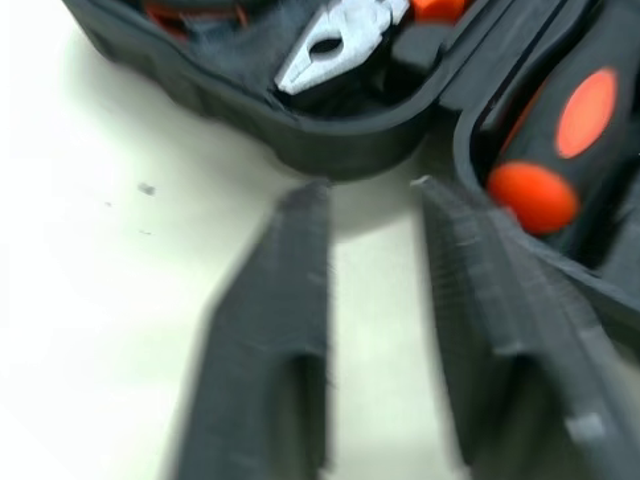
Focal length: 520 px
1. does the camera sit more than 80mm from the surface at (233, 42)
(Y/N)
Y
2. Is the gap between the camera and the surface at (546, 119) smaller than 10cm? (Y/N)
N
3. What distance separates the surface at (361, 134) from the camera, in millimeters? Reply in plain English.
The depth of the surface at (361, 134) is 137mm.
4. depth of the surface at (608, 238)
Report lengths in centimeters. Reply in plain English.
The estimated depth of the surface at (608, 238) from the camera is 13.0cm.
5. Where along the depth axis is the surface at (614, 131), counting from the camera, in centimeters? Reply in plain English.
From the lens, the surface at (614, 131) is about 13.4cm away.
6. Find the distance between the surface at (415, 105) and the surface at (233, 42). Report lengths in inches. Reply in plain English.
The distance separating the surface at (415, 105) and the surface at (233, 42) is roughly 2.3in.
